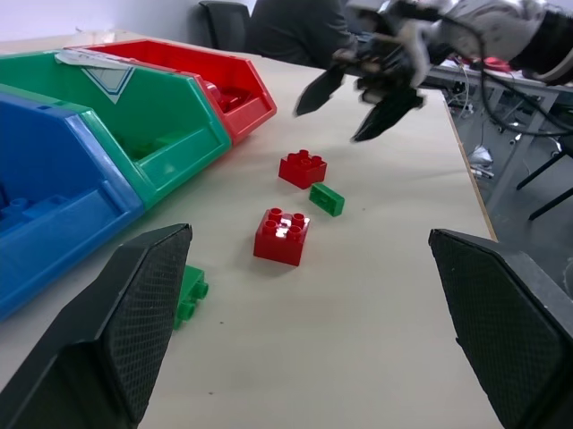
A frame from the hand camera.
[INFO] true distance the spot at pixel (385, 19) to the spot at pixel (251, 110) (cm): 14.8
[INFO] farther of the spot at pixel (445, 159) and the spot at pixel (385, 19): spot at pixel (445, 159)
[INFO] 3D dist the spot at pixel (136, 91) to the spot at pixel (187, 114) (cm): 5.1
